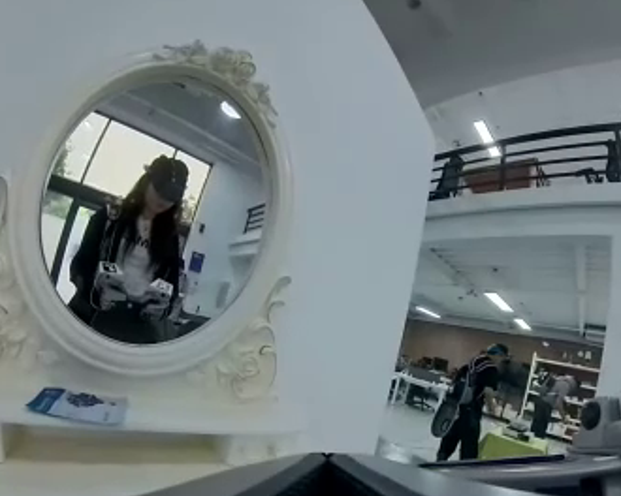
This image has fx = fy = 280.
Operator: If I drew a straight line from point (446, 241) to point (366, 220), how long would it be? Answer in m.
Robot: 2.683 metres.
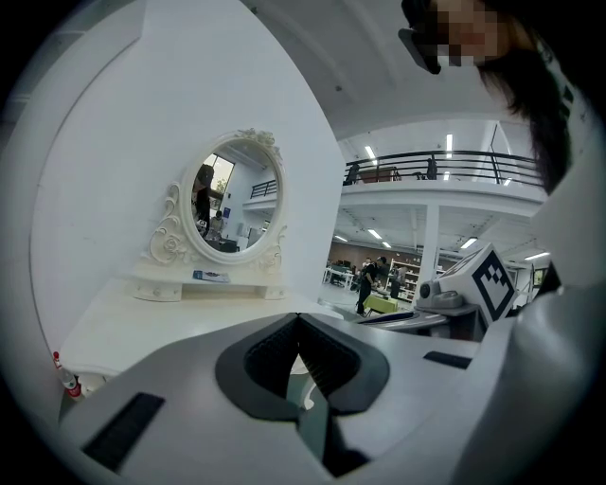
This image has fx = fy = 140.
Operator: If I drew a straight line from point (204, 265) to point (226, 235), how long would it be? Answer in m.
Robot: 0.177 metres.
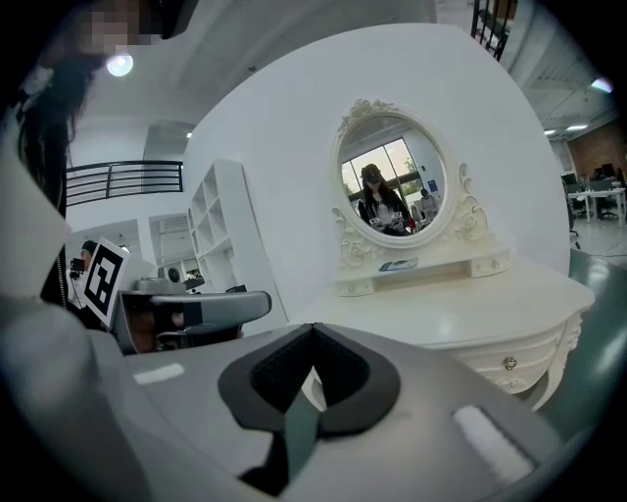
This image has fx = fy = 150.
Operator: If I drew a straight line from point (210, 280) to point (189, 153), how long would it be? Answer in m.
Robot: 2.607 metres.
